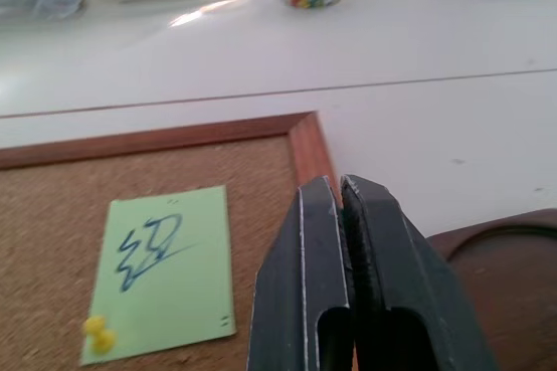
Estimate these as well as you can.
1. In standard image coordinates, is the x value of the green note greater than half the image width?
no
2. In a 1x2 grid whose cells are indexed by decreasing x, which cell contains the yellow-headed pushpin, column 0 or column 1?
column 1
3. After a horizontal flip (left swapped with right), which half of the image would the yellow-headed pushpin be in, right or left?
right
